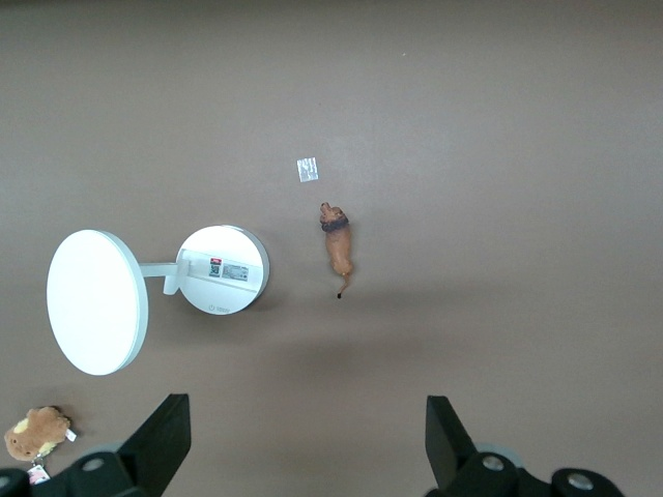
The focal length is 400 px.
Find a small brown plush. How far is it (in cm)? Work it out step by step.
Position in the image: (36, 433)
Opposite edges: (24, 418), (51, 451)
Span in the image = sqrt((51 - 24)^2 + (451 - 418)^2) = 43 px
Real span ≈ 6.0 cm
Depth = focal length * real span / span in the image = 400 * 6.0 / 43 = 55.8 cm
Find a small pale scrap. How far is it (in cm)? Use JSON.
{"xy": [308, 170], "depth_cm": 54.1}
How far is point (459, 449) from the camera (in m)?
0.114
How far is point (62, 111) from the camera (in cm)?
55.1
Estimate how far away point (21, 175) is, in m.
0.563
